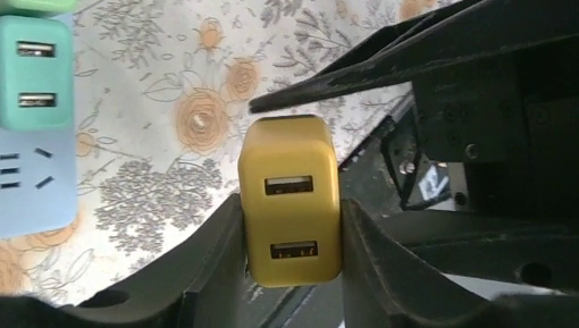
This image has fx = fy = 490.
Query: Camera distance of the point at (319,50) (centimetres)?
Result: 38cm
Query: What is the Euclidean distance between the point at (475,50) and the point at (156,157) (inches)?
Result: 8in
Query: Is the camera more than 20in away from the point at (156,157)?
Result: No
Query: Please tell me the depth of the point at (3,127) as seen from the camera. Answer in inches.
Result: 7in
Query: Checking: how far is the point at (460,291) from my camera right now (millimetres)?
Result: 77mm
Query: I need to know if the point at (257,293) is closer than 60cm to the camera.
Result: Yes
